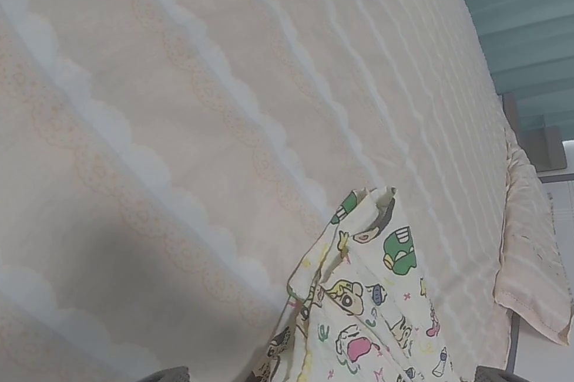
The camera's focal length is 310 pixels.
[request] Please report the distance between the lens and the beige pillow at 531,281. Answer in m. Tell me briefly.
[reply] About 0.757 m from the camera.
